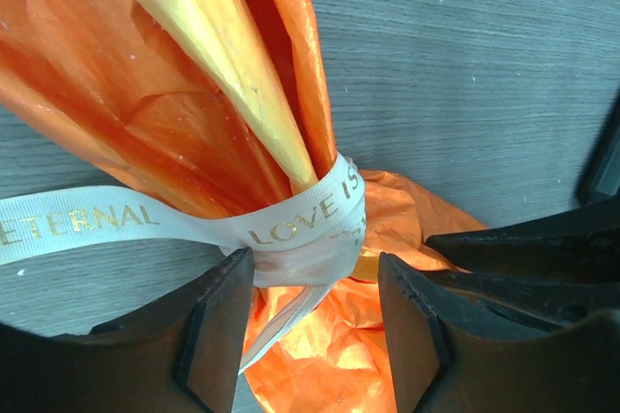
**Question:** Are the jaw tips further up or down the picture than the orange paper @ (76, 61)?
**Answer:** down

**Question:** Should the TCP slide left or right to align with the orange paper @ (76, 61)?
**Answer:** left

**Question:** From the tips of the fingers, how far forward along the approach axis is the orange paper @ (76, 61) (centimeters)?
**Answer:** ~4.7 centimeters

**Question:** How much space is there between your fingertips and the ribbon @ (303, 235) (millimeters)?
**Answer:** ~20 millimeters

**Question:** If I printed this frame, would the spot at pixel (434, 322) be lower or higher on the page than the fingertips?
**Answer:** lower

